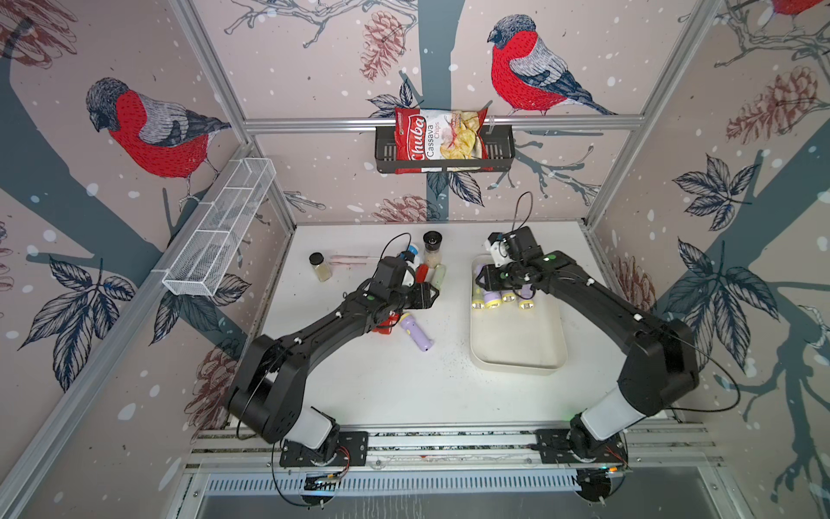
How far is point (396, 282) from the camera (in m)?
0.697
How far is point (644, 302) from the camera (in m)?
0.974
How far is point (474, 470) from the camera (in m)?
0.724
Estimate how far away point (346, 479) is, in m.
0.713
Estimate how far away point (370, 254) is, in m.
1.141
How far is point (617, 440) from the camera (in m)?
0.754
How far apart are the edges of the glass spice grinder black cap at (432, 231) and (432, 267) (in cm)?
13.0
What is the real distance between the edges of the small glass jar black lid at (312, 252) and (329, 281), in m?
0.117
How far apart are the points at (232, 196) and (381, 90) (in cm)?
51.5
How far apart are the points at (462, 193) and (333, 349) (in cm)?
81.4
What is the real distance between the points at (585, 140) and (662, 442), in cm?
86.3
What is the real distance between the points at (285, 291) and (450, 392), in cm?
62.8
